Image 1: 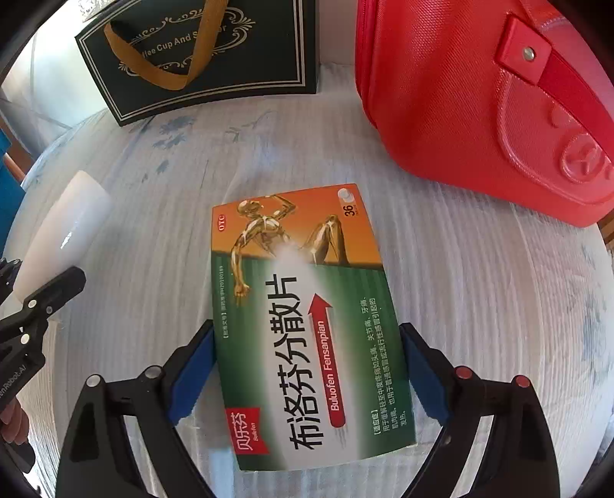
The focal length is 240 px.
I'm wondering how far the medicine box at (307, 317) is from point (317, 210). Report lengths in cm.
5.9 cm
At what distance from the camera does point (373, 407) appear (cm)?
8.7 cm
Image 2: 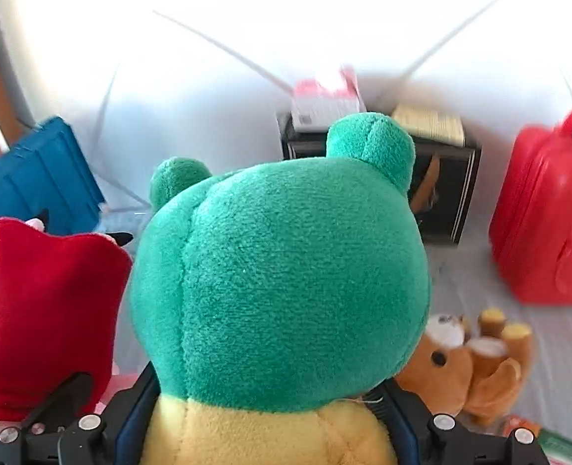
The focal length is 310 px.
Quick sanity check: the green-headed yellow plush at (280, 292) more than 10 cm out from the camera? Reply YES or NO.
NO
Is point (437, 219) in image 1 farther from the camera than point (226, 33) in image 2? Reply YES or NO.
NO
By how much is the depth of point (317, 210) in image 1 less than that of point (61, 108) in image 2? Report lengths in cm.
40.2 cm
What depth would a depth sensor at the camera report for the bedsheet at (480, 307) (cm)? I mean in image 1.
12.7 cm
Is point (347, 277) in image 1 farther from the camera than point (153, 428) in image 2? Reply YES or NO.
YES
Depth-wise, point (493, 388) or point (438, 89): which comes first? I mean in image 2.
point (493, 388)
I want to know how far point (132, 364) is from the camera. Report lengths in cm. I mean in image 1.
11.6 cm
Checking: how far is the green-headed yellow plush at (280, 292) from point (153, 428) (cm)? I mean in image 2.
5.6 cm
